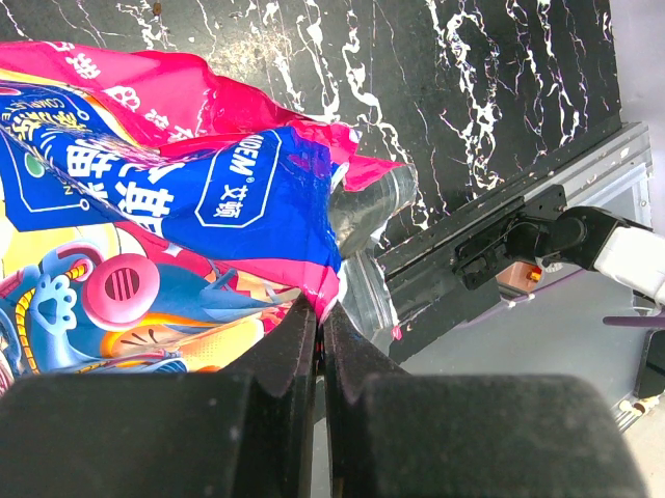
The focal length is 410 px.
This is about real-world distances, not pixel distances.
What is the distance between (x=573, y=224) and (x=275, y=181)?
16.92 inches

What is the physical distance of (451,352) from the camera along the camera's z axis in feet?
1.902

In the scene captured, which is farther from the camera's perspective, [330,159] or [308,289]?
[330,159]

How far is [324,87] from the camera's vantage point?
1.391ft

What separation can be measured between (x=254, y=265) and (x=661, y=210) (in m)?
0.804

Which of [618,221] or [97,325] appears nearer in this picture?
[97,325]

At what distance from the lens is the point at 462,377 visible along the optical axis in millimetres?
34

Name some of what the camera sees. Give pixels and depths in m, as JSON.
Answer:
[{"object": "pet food bag", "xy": [209, 198], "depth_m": 0.147}]

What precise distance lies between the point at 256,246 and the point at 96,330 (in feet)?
0.300

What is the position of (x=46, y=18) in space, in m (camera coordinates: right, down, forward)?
(-0.225, -0.189, 0.324)

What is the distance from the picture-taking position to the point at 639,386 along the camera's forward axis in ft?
2.635

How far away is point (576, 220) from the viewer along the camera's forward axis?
45.6 centimetres

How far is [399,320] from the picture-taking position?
1.745ft

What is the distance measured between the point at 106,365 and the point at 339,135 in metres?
0.150

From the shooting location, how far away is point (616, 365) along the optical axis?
0.754 meters

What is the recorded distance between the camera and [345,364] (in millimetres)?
85

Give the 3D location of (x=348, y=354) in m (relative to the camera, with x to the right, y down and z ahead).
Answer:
(0.005, 0.023, 0.091)

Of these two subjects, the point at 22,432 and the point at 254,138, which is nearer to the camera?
the point at 22,432
